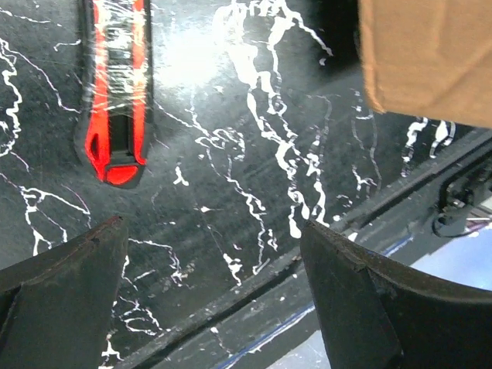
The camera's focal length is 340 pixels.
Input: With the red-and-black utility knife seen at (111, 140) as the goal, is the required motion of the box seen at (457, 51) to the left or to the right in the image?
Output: Left
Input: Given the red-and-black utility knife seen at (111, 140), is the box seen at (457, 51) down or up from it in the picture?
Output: Up
